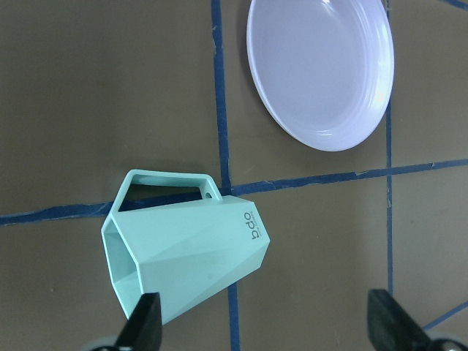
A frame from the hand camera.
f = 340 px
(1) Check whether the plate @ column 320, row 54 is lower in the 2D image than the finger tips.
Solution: No
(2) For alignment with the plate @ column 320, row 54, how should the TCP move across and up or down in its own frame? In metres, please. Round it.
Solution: Right 0.08 m, up 0.16 m
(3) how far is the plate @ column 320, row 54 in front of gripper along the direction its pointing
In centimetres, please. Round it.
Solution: Around 22 cm
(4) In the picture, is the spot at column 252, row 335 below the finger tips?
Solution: Yes
